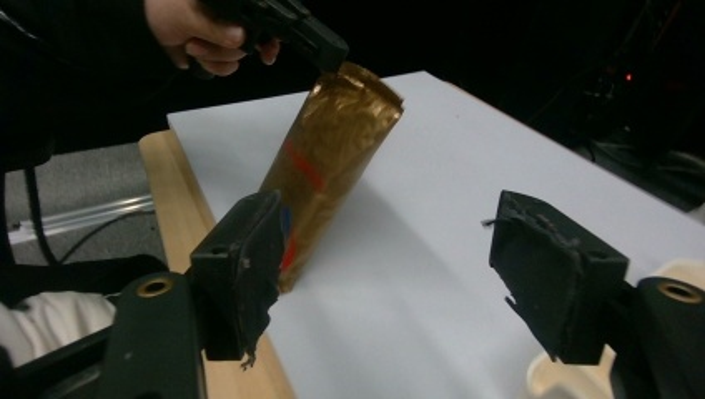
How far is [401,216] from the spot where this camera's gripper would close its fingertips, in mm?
292

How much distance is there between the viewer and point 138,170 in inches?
55.96

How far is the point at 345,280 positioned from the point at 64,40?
0.307 meters

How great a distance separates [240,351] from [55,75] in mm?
358

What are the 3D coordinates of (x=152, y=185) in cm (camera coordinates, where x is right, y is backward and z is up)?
(-24.3, -43.8, 1.7)

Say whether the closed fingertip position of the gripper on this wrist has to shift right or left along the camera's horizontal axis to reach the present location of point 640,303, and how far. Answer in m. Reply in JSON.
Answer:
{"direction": "right", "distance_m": 0.039}

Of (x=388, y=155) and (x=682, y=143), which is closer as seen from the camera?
(x=388, y=155)

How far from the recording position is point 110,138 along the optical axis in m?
1.295

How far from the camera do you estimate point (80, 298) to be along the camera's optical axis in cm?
33.6

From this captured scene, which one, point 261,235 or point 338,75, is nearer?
point 261,235

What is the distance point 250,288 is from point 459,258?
0.314 m

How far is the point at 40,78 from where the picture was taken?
30.6cm

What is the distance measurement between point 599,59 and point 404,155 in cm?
140.4

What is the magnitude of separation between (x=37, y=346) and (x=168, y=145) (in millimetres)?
297

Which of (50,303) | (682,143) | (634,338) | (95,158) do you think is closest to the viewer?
(634,338)

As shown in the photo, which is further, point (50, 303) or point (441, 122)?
point (441, 122)

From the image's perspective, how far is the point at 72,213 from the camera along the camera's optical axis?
4.036 feet

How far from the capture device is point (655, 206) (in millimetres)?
444

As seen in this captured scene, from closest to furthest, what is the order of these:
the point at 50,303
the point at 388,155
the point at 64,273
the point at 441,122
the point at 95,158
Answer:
the point at 50,303 < the point at 64,273 < the point at 388,155 < the point at 441,122 < the point at 95,158

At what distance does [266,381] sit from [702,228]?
0.505 metres

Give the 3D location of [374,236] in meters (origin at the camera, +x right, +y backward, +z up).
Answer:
(0.024, -0.375, -0.039)

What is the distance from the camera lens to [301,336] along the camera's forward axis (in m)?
0.285

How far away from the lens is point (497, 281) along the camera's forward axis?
339mm

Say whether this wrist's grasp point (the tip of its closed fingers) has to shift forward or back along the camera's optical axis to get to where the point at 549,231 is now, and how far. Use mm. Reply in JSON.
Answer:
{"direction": "back", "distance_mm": 37}

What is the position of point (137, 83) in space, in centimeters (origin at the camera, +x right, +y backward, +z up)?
(-20.3, -34.0, 10.9)

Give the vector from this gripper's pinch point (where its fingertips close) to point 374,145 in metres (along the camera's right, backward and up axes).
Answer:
(0.008, -0.147, 0.045)

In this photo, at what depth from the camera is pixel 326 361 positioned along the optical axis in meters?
0.271
